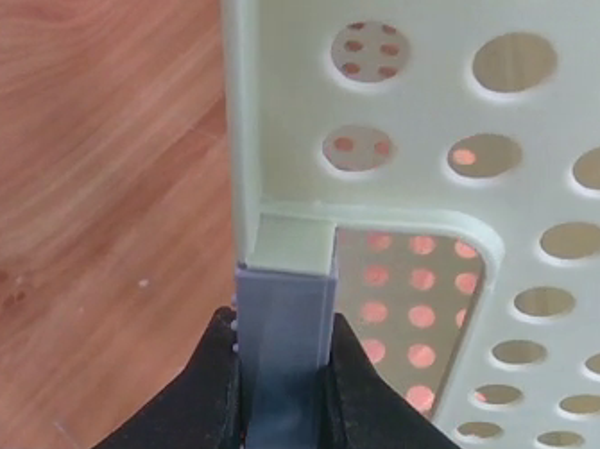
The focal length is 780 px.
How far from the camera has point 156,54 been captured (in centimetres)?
34.9

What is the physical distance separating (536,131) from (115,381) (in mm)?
259

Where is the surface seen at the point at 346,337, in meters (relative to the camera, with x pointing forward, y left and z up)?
(0.125, -0.007, -0.018)

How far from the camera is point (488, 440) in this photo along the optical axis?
17.2 cm

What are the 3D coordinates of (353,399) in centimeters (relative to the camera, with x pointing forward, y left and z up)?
(9.9, -0.7, -2.2)

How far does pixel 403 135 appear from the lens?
0.102 metres

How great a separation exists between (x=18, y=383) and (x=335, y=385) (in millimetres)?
244

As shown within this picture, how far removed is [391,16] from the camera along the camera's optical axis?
3.46 inches

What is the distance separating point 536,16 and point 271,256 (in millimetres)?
45

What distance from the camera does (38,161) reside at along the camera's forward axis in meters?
0.328

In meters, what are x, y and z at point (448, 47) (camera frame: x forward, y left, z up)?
(0.090, -0.017, 0.021)

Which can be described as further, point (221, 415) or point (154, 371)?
point (154, 371)

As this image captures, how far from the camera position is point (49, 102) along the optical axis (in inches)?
13.13

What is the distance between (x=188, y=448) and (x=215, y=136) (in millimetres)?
278

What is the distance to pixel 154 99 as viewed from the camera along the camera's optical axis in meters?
0.346

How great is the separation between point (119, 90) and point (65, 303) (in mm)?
96

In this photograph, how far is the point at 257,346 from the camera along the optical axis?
4.41 inches

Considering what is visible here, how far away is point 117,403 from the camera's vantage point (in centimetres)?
32.1

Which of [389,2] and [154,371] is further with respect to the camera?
[154,371]

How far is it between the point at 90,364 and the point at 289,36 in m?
0.259
